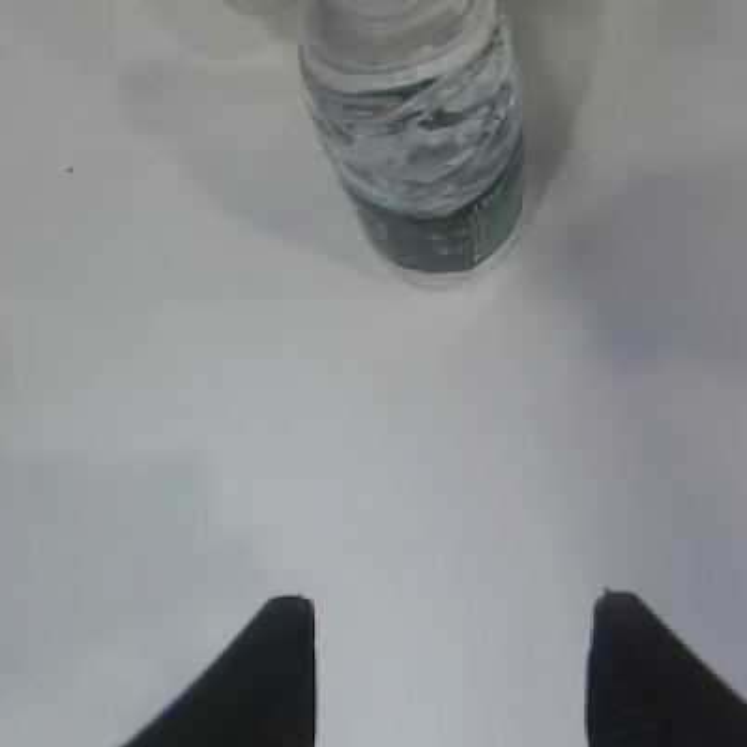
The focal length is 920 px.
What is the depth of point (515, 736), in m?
0.32
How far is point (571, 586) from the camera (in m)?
0.32
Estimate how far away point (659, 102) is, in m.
0.35
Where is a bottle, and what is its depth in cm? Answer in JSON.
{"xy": [409, 79], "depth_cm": 21.4}
